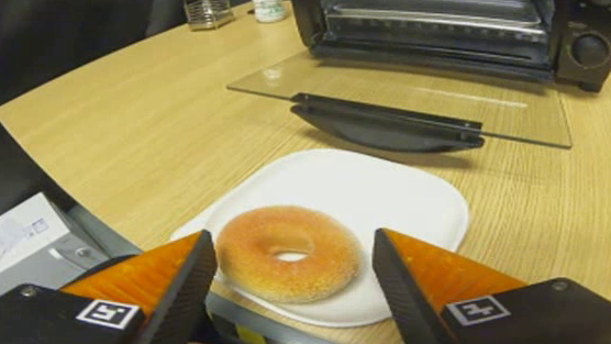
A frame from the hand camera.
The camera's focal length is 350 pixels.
Depth estimate for the spot at (325, 286), please. Answer in inches.
5.9

Depth estimate for the spot at (282, 187), please. Answer in inches.
9.3

Depth estimate for the spot at (277, 62), please. Answer in inches.
18.3

Depth estimate for the spot at (132, 175), please. Answer in inches.
10.9

Depth estimate for the spot at (200, 189), please. Answer in inches.
10.1

Depth estimate for the spot at (582, 221), please. Answer in inches.
6.7

